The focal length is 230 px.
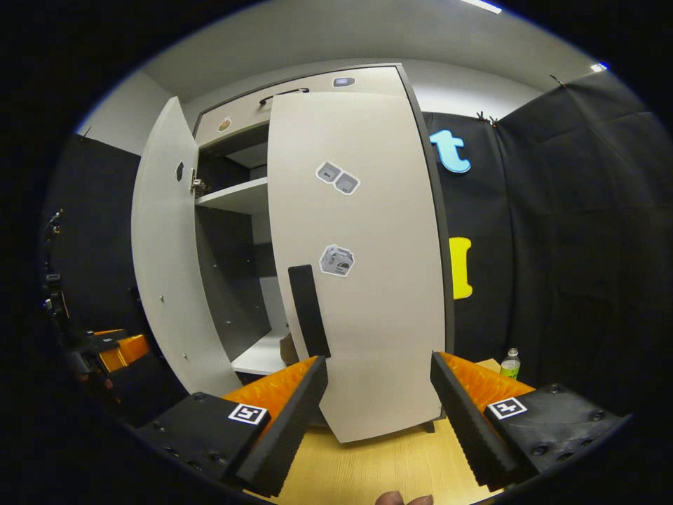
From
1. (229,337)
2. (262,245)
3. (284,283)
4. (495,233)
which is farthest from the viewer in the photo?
(495,233)

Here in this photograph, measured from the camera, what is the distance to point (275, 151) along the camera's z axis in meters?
0.33

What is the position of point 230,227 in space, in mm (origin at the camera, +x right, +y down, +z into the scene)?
(-305, -80, 587)

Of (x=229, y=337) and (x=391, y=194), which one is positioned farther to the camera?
(x=229, y=337)

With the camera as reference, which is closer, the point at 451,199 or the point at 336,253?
the point at 336,253

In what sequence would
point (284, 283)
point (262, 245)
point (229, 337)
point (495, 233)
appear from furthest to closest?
point (495, 233) → point (262, 245) → point (229, 337) → point (284, 283)

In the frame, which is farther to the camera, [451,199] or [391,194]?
[451,199]

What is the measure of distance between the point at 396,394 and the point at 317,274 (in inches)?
11.93

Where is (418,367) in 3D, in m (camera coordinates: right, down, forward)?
(0.142, 0.242, 0.341)

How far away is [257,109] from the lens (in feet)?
1.26

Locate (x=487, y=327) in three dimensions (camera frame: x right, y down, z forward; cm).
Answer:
(77.6, 44.8, 91.6)

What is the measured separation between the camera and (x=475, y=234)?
91.3 cm

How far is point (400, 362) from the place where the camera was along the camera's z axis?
0.34 meters

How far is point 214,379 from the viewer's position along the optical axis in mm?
363

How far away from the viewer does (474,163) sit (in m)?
0.90

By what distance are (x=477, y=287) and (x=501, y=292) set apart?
0.17 m

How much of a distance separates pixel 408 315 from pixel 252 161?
0.65 metres

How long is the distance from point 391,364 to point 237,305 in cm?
43.8

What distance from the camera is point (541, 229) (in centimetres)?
68.6

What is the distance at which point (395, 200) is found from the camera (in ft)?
1.11

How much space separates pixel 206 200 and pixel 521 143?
4.301 feet

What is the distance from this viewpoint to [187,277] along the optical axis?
386mm

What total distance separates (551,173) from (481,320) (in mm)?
892
